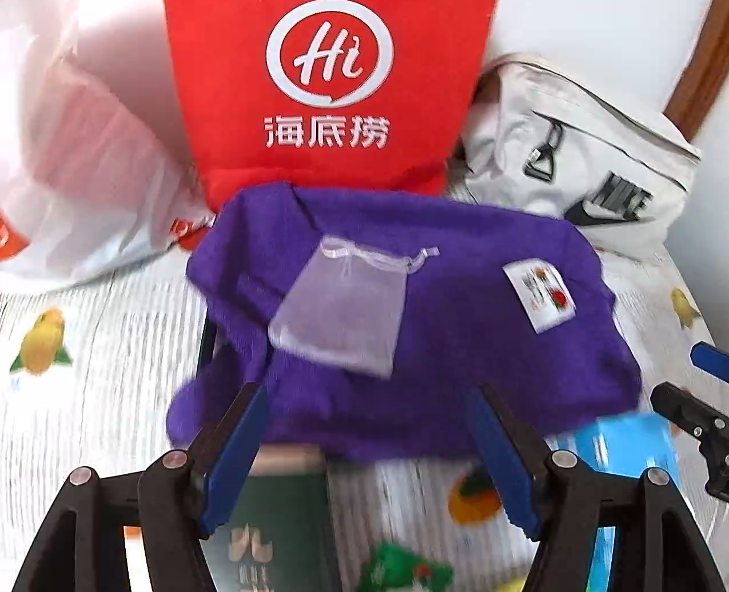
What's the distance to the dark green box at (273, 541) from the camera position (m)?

I'd estimate 0.129 m.

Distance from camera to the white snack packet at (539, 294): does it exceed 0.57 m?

No

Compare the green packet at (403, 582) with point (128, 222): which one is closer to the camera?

It looks like the green packet at (403, 582) is nearer.

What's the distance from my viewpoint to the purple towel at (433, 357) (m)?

Close to 0.254 m.

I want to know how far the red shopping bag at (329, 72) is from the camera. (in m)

That's 0.207 m.

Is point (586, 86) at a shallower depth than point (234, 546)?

No

